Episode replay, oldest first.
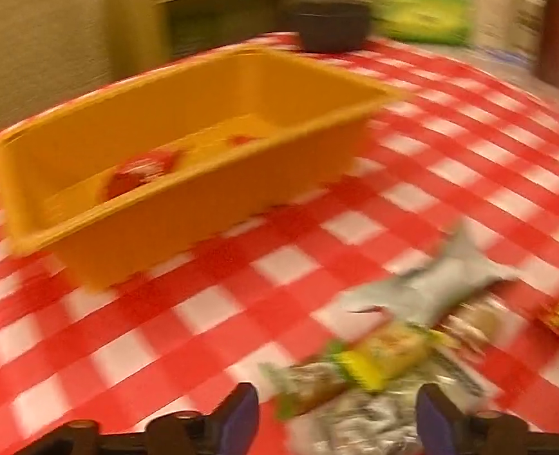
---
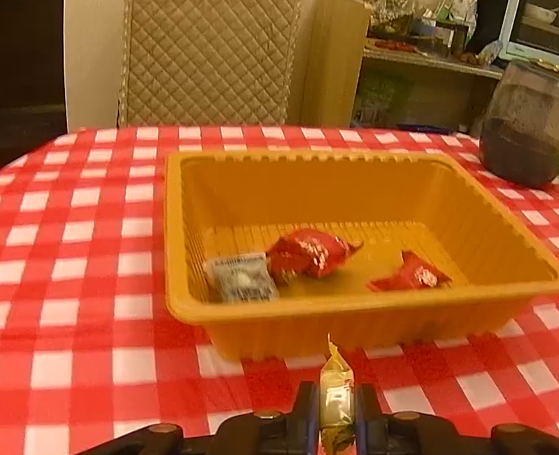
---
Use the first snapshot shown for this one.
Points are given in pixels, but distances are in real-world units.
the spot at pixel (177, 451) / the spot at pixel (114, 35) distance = 1.44 metres
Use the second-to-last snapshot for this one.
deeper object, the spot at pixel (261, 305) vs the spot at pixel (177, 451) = the spot at pixel (261, 305)
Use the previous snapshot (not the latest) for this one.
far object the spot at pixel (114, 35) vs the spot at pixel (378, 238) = the spot at pixel (114, 35)
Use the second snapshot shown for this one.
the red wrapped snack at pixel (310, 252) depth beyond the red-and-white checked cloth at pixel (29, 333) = 0.07 metres
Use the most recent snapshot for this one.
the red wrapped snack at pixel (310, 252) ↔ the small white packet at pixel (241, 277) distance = 0.06 metres
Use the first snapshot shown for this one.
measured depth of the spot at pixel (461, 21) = 0.65 metres
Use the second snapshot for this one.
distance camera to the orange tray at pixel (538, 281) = 0.29 metres
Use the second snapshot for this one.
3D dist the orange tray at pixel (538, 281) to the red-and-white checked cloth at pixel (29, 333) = 0.35 metres
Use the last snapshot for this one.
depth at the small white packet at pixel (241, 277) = 0.34 metres
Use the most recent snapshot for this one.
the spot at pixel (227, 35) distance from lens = 1.12 metres
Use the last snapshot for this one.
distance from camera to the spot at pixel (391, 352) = 0.32 metres
